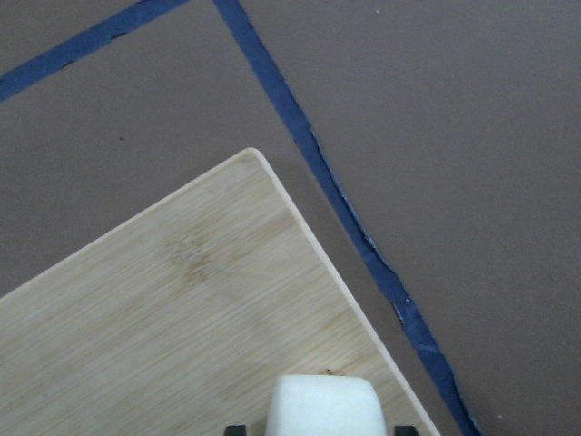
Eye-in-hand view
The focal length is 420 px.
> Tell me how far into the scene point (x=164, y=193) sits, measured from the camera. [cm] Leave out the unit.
17.4
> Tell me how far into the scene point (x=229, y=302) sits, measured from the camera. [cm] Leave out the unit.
15.7
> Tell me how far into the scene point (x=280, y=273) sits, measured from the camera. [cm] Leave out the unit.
15.8
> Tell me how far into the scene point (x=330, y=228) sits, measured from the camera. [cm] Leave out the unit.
17.5
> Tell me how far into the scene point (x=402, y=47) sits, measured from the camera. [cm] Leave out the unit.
18.2
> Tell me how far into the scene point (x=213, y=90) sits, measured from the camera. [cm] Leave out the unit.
17.8
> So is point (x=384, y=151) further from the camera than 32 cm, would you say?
No.
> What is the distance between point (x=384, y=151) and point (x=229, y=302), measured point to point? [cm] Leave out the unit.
8.9
